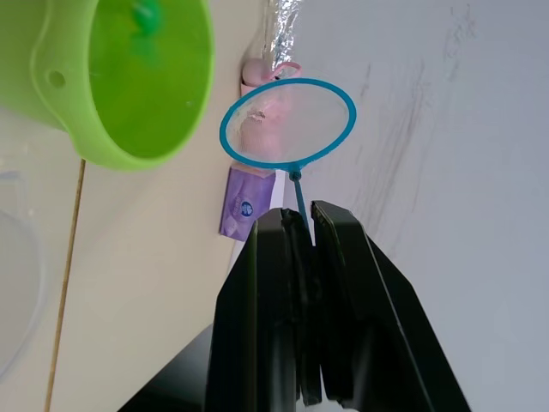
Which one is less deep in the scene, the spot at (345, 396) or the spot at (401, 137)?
spot at (345, 396)
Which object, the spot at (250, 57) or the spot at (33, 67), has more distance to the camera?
spot at (250, 57)
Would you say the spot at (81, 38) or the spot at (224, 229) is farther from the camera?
spot at (224, 229)
